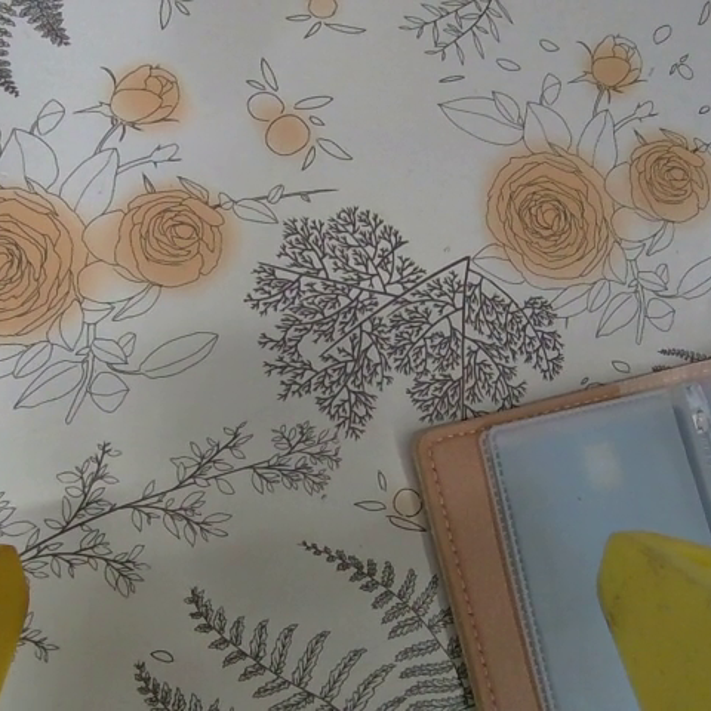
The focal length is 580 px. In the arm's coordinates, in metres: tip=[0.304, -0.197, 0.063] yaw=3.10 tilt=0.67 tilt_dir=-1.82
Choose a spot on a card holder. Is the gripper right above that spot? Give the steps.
Card holder: pixel (668, 459)
Going straight down, the gripper lands at: (278, 538)
Offset right in the picture ≈ 0.105 m
Offset up in the picture ≈ 0.016 m
Picture right, in the arm's axes = (cos(yaw), sin(yaw)) = (cos(3.10), sin(3.10)) = (-0.999, 0.042)
Picture up, in the arm's axes = (-sin(yaw), cos(yaw)) = (-0.042, -0.999)
Move = offset right × picture right + offset up × picture up = 0.105 × (-0.999, 0.042) + 0.016 × (-0.042, -0.999) = (-0.106, -0.012) m
New position = tip + move = (0.304, -0.197) + (-0.106, -0.012) = (0.198, -0.209) m
Distance to move = √((-0.106)² + (-0.012)²) = 0.107 m
Lined up (within 0.02 m)? 0.107 ≥ 0.02, so no
